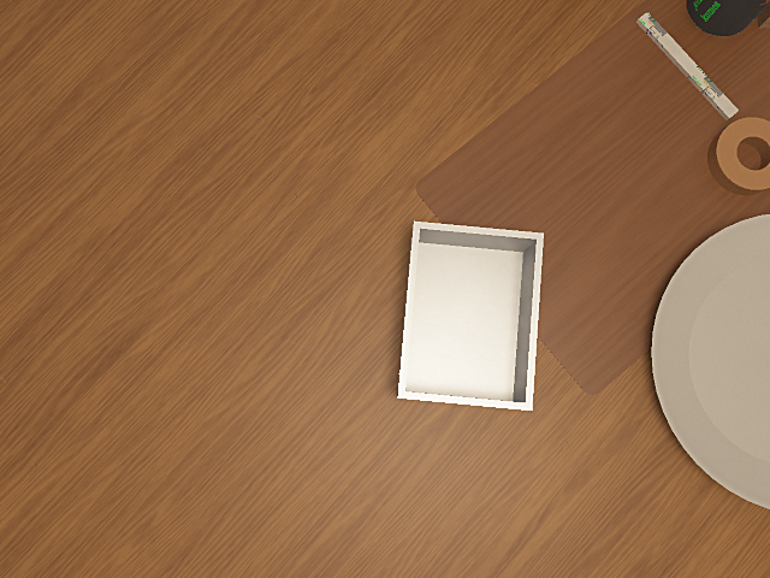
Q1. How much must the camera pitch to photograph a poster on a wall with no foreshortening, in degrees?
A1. 82°

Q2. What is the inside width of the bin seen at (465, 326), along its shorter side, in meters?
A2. 0.097 m

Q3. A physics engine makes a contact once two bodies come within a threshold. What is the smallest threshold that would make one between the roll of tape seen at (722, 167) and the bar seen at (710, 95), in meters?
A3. 0.006 m

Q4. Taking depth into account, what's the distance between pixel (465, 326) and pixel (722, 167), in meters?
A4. 0.275 m

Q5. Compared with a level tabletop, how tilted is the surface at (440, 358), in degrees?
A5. 0°

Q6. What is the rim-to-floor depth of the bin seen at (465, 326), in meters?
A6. 0.058 m

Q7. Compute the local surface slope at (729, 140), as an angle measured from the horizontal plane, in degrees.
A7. 0°

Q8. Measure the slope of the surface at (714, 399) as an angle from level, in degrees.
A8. 0°

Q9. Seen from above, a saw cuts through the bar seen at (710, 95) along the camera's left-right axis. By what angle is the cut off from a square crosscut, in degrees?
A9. 40°

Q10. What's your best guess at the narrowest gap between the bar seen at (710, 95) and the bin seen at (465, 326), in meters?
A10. 0.224 m

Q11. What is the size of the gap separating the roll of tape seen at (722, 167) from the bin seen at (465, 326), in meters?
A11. 0.186 m

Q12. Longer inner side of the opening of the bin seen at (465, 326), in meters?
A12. 0.135 m

